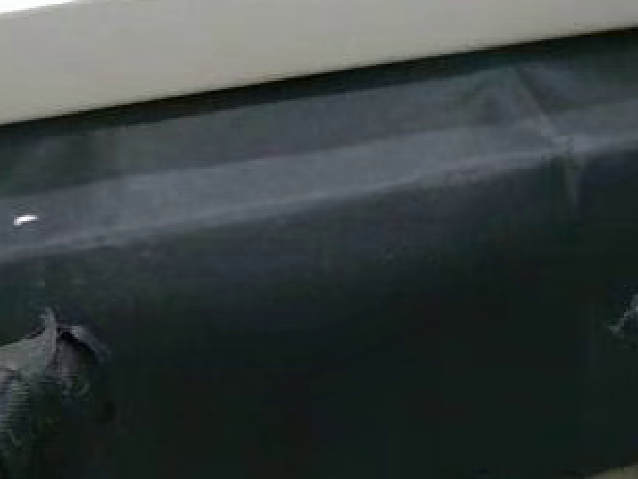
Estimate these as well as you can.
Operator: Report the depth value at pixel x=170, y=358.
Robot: The depth is 0.21 m.
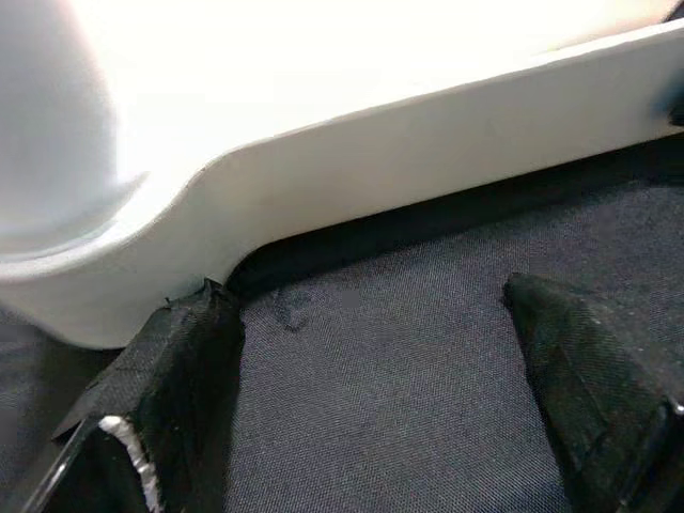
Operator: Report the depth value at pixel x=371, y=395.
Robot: The depth is 0.10 m.
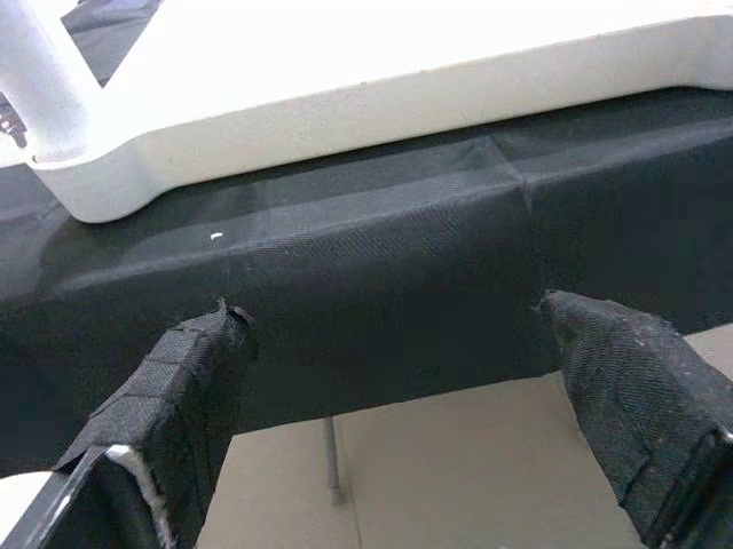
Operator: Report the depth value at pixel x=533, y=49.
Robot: The depth is 0.23 m.
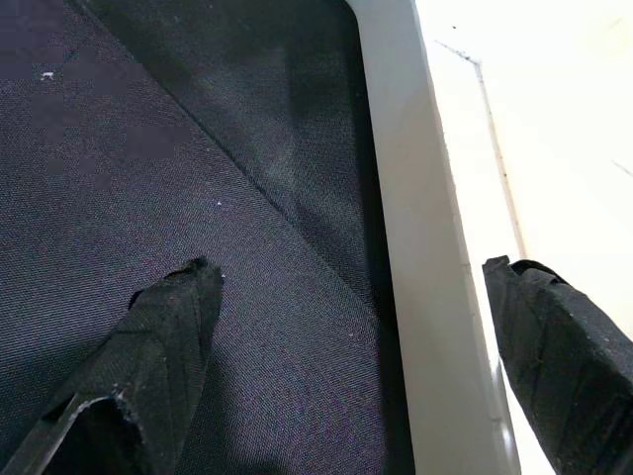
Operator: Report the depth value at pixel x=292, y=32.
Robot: The depth is 0.21 m.
